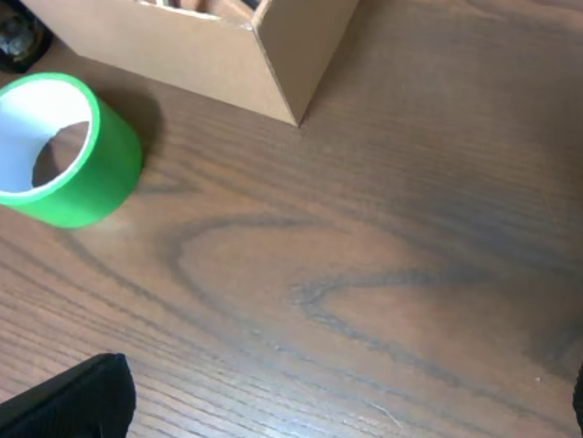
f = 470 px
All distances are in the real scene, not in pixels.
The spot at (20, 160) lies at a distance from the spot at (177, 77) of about 12.1 centimeters.
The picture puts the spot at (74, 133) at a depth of 35.7 centimeters.
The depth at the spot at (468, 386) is 24.7 centimeters.
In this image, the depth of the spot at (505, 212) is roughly 27.0 centimeters.
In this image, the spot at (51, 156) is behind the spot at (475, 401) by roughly 11.2 centimeters.
